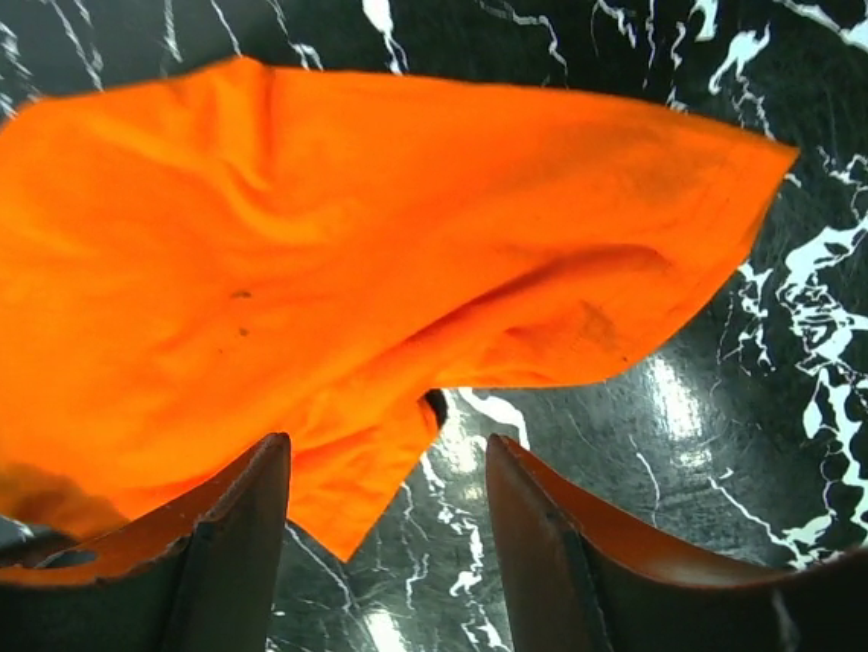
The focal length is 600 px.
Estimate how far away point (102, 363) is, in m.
0.33
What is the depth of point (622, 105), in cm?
21.7
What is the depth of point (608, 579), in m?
0.07
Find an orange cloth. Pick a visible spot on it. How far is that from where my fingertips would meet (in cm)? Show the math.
Where the fingertips would meet: pixel (385, 450), depth ~ 14.9 cm
Orange cloth: pixel (239, 250), depth ~ 28.2 cm
Forward = object depth - fingertip depth = 28.2 - 14.9 = 13.3 cm
Right of the fingertips ~ -7.1 cm
Down from the fingertips ~ -7.7 cm
Distance = sqrt(forward**2 + right**2 + down**2) = sqrt(13.3**2 + (-7.1)**2 + (-7.7)**2) = 16.9 cm
